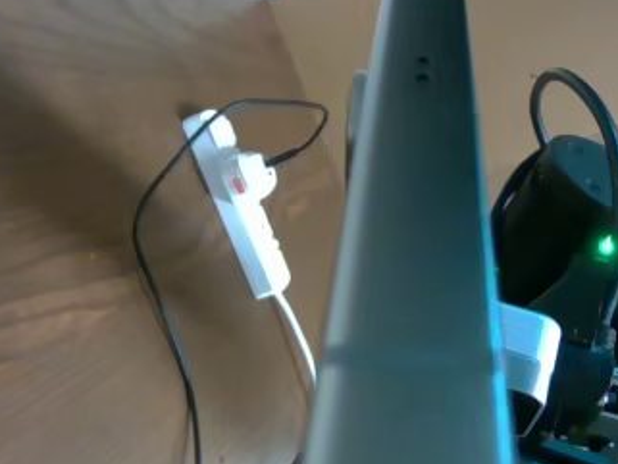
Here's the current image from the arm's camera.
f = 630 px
Tell me if the point at (243,87) is beyond 50 cm from the camera. Yes or no? -> Yes.
Estimate how far from the lens the point at (305,283) is. -> 80.8 cm.
Give the depth of the point at (322,168) relative to the camera. -> 102.3 cm.
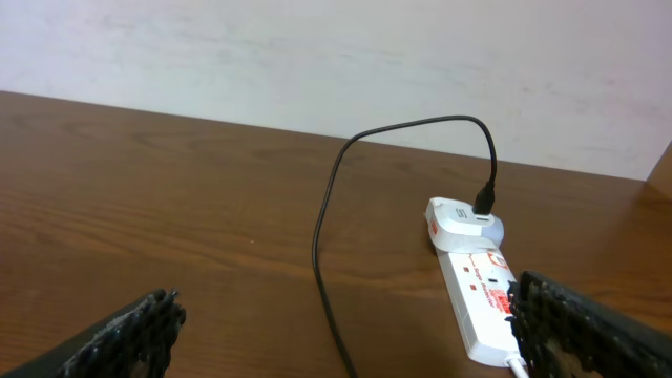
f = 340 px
Tell me if the charger at pixel (459,218) is beyond 16 cm from the camera. Yes or no? -> Yes.
Estimate how far from the lens the point at (461,335) is. -> 28.3 cm.
Give the depth of the socket at pixel (478,284) relative to the camera. -> 30.3 cm.
